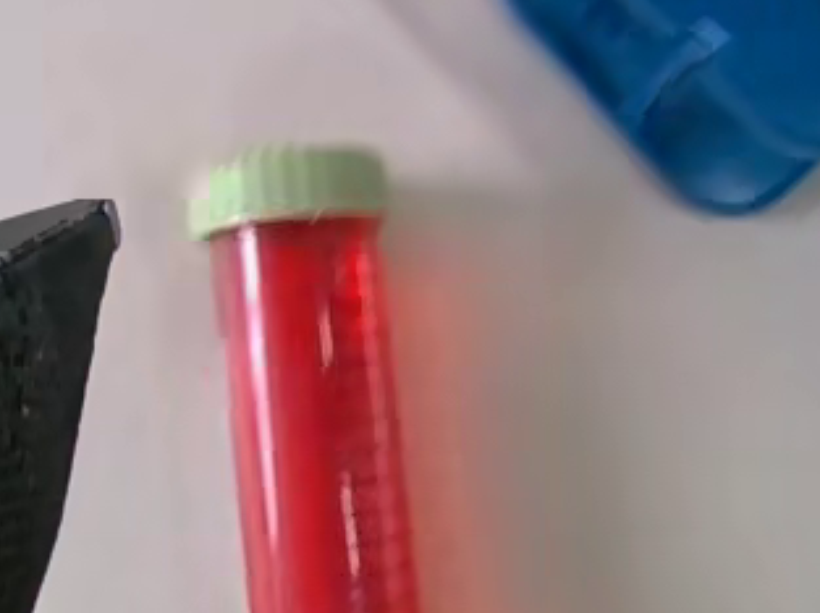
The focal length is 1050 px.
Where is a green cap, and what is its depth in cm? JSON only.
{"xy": [281, 182], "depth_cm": 17.3}
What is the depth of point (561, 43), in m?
0.203
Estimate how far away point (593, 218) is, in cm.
20.1
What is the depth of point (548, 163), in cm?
20.4
